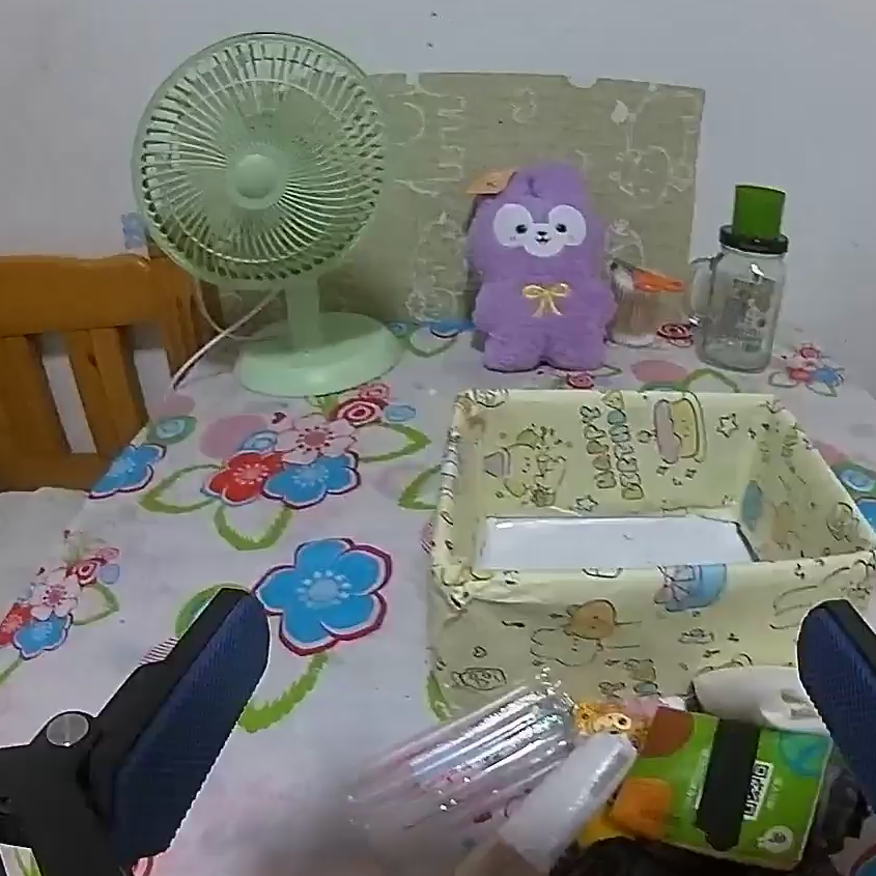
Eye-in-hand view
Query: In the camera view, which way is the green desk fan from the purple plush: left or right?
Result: left
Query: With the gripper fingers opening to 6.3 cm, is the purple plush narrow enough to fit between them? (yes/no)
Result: no
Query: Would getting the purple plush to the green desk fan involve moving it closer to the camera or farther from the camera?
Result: closer
